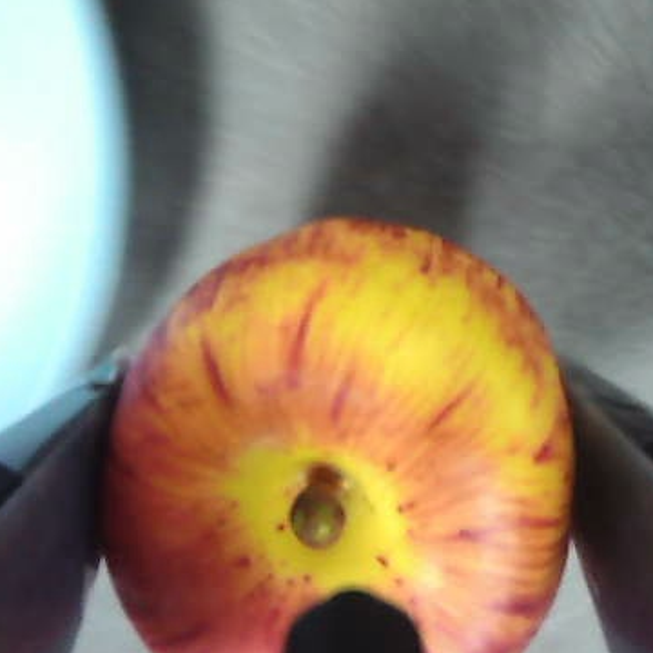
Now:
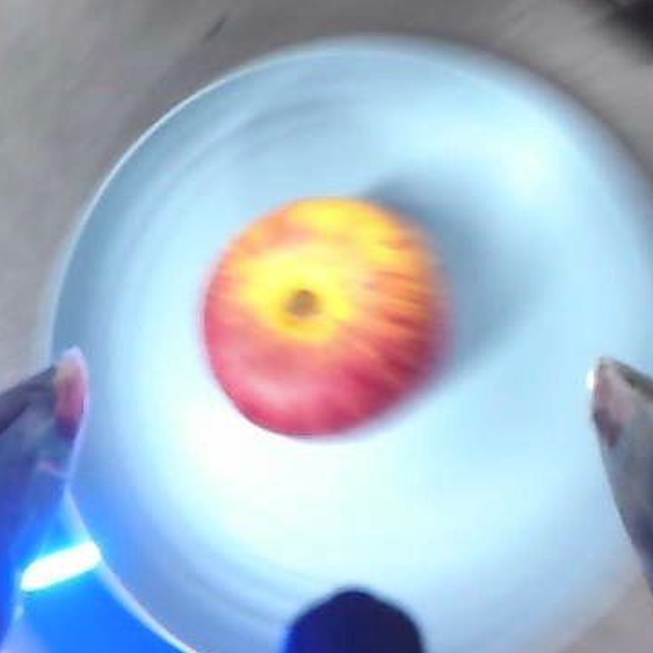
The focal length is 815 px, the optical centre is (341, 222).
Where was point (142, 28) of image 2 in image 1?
out of view
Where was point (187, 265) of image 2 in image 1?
out of view
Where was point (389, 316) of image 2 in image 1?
moved
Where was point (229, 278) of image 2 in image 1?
moved
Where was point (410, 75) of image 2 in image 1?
out of view
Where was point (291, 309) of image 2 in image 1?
moved
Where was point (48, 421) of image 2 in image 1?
on the gripper
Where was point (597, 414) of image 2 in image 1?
on the gripper
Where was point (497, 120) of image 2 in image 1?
out of view
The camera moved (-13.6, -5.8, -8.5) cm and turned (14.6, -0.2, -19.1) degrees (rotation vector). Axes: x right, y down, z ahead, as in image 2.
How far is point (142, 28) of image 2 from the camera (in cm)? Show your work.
In image 1: out of view, so can't triangulate
Depth ≈ 30.2 cm
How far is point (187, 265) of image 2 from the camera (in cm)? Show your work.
In image 1: out of view, so can't triangulate
Depth ≈ 28.4 cm
